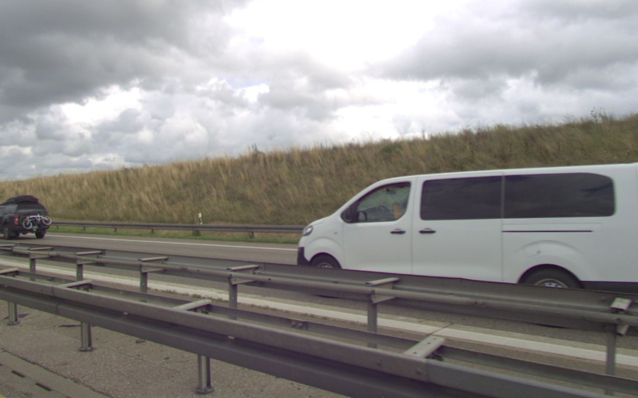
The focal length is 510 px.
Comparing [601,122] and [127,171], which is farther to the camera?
[127,171]

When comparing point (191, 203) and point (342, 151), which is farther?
point (191, 203)

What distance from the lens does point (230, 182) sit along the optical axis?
38.3 m

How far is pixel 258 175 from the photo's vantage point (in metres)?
37.5

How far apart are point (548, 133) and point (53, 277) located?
24.5 metres

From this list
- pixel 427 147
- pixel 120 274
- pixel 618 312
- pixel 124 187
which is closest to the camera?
pixel 618 312

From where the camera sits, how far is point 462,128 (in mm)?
30819

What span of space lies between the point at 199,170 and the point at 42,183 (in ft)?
103

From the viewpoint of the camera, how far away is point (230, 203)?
115ft

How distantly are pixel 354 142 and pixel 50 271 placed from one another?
25108 millimetres

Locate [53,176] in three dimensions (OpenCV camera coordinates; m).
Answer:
(-34.63, -2.81, 63.97)

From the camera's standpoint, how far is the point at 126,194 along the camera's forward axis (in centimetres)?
4574

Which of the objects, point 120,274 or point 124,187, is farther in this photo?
point 124,187

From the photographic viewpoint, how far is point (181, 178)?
43.0m

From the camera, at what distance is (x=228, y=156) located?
1691 inches

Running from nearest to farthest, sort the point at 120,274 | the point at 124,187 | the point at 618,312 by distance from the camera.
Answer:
the point at 618,312 < the point at 120,274 < the point at 124,187

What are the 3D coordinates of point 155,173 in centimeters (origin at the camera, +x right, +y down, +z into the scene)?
(-1566, -237, 4755)

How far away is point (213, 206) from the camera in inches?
1403

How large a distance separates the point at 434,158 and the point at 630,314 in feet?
86.6

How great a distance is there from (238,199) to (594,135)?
2136 cm

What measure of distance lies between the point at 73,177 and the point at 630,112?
57309 mm

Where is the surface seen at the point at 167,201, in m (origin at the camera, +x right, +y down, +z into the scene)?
(-12.45, 0.15, 40.69)

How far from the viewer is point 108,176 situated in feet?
176
